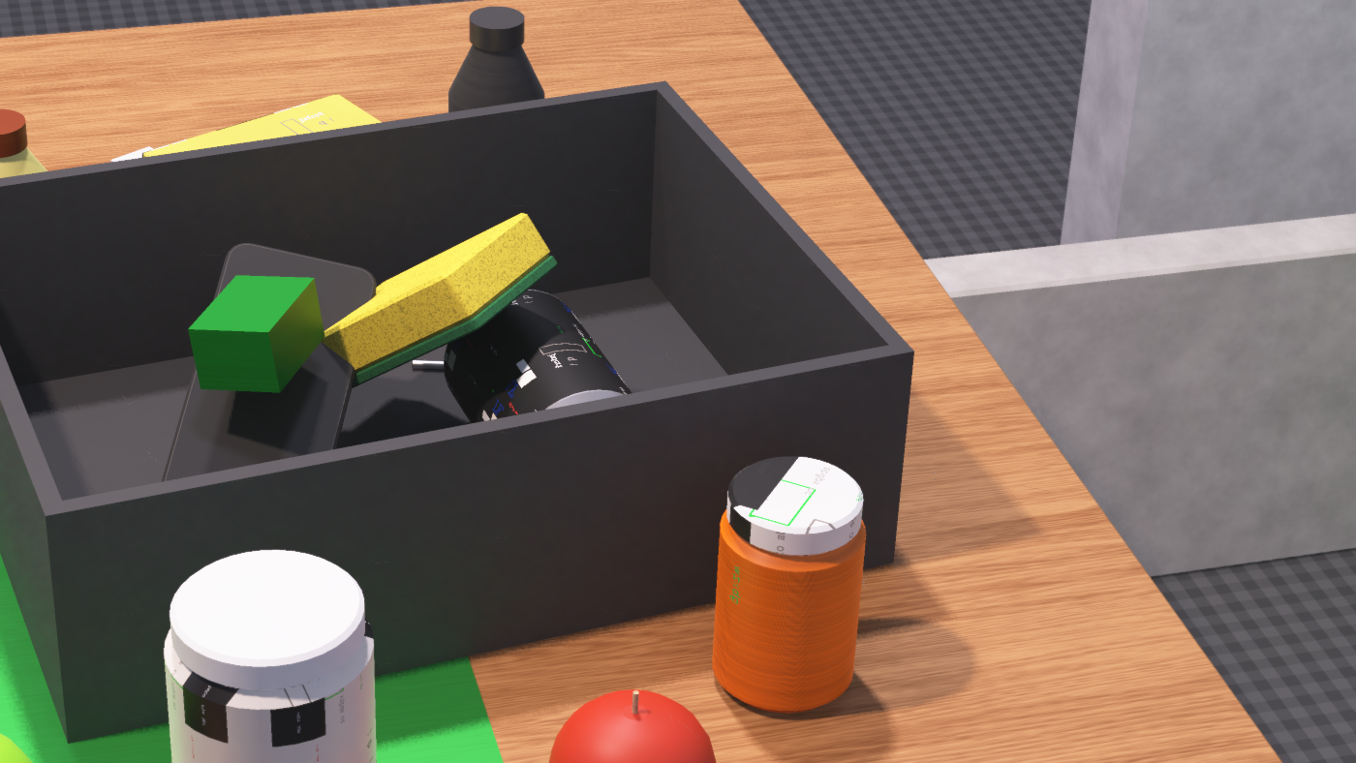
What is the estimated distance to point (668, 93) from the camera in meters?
1.489

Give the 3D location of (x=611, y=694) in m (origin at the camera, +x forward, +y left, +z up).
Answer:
(1.142, 0.028, -0.130)

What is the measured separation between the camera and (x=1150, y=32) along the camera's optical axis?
304.3cm

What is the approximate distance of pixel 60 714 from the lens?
120.0 centimetres

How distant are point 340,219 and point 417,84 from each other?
0.322 metres

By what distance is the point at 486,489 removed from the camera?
121.3 centimetres

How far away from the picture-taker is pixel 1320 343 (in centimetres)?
273.3

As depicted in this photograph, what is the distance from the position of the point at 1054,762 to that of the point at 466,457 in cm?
29.1

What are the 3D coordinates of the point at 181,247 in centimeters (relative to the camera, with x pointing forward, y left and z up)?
(142.7, 25.7, 6.9)

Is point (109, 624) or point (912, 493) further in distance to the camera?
point (912, 493)

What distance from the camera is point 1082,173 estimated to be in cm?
324.7

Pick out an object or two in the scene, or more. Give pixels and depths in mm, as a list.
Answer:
- sponge (442, 299): 1300 mm
- block (257, 333): 1280 mm

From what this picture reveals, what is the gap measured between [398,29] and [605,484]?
2.207 feet

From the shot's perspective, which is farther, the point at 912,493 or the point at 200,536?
the point at 912,493

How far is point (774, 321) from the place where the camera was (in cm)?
139.6

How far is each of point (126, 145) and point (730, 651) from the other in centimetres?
63.3

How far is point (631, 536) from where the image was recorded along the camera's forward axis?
4.132ft

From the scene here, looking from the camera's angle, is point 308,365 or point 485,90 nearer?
point 308,365
